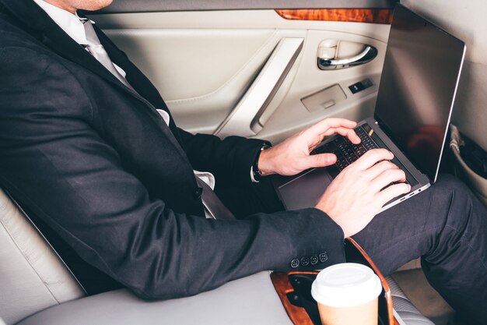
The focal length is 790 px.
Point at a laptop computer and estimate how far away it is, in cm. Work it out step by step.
Pixel: (396, 111)
Edges: (299, 208), (453, 37)
Size in pixels = √((453 - 299)² + (208 - 37)²) = 230 px
Physical size ≈ 39.0 cm
Distance from the camera = focal length × physical size / size in pixels = 790 × 39.0 / 230 = 134.0 cm
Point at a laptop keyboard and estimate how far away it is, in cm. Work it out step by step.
Pixel: (348, 148)
Edges: (312, 153), (373, 141)
Size in pixels = √((373 - 312)² + (153 - 141)²) = 62 px
Physical size ≈ 11.0 cm
Distance from the camera = focal length × physical size / size in pixels = 790 × 11.0 / 62 = 140.2 cm
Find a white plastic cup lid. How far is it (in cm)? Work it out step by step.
Pixel: (345, 285)
Edges: (311, 288), (380, 283)
Size in pixels = √((380 - 311)² + (288 - 283)²) = 69 px
Physical size ≈ 8.6 cm
Distance from the camera = focal length × physical size / size in pixels = 790 × 8.6 / 69 = 98.5 cm
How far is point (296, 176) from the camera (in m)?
1.395
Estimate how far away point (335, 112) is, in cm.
161.8
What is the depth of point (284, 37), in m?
1.564
